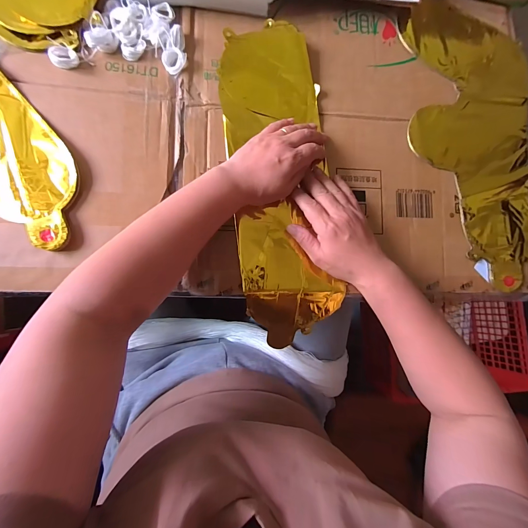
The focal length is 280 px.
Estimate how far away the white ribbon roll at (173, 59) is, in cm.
35.7
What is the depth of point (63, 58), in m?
0.33
